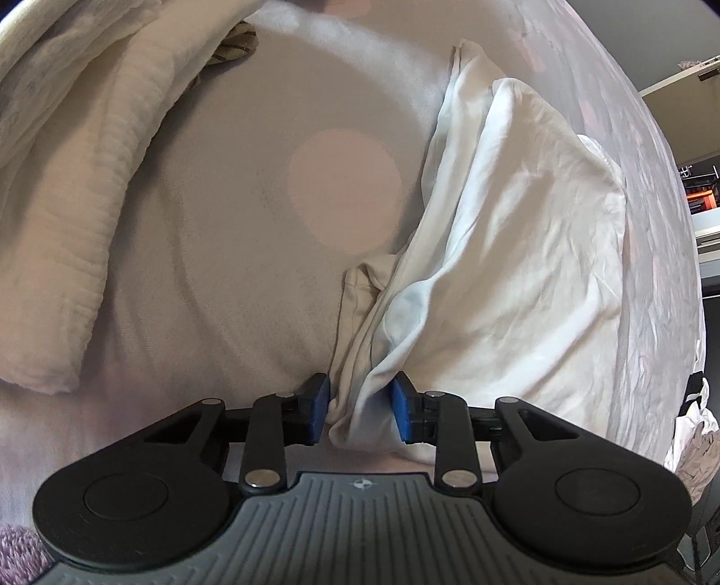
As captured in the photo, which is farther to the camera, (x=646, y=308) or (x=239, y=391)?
(x=646, y=308)

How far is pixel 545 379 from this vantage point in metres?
0.18

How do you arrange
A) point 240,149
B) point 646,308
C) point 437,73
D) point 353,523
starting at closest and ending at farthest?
point 353,523, point 240,149, point 437,73, point 646,308

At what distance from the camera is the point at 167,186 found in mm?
132

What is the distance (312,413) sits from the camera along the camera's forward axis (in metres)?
0.10

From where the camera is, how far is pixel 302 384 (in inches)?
5.95

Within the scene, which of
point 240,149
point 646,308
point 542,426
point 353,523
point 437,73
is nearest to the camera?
point 353,523

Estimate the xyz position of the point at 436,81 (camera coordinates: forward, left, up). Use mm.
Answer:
(213, -58, 169)

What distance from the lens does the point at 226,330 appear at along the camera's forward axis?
0.14 metres

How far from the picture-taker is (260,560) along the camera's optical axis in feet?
0.13

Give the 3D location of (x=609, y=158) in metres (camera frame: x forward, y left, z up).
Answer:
(0.260, -0.265, 0.152)

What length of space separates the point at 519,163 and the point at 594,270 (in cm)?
12.0

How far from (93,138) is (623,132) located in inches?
28.75

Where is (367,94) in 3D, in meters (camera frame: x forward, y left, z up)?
(0.185, -0.005, 0.132)

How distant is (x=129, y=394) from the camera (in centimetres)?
11.7

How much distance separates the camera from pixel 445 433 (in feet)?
0.26

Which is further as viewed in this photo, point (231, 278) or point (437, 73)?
point (437, 73)

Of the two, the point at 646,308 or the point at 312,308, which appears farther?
the point at 646,308

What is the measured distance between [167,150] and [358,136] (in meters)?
0.11

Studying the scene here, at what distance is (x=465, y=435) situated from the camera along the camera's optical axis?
0.255 ft

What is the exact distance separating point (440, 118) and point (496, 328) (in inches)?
5.76

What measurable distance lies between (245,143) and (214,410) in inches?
5.10

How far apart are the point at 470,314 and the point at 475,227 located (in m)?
0.05
